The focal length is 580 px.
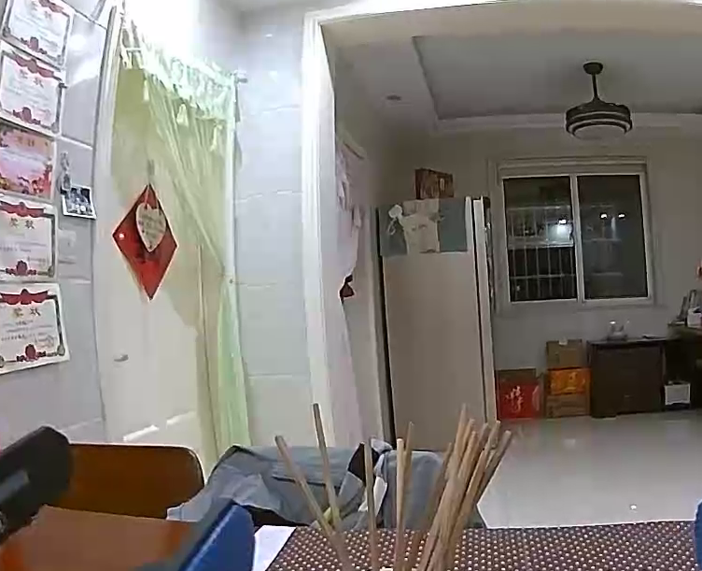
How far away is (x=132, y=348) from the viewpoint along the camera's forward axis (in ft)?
6.212

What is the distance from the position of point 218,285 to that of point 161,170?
57.6 centimetres

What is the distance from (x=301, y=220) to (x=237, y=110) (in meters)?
0.613

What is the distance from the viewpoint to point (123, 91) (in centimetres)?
170.9

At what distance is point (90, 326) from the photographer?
1.547m

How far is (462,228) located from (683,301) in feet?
7.347

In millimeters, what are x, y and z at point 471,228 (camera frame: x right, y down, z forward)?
(790, -382, 3754)

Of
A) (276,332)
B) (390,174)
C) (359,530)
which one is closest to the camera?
(359,530)

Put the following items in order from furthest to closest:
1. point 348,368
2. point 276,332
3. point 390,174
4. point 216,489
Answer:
point 390,174
point 348,368
point 276,332
point 216,489

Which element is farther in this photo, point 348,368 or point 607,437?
point 607,437

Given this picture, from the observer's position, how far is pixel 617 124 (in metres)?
3.361

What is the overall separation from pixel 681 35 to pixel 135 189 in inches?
124.53

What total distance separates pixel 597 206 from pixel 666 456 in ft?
8.057

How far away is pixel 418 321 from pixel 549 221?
5.809ft

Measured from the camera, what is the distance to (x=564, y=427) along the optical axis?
3981 mm

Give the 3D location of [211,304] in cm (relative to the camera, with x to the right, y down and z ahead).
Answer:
(-59.8, 7.1, 241.5)

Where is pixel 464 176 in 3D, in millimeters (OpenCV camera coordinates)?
(956, -954, 4875)

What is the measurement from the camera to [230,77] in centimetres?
246.4

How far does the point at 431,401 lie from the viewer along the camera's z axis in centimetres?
376.1

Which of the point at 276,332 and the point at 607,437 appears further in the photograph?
the point at 607,437

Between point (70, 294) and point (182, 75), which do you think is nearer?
point (70, 294)

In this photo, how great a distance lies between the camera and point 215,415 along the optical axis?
2.398m

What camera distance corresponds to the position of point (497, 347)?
4.841 metres
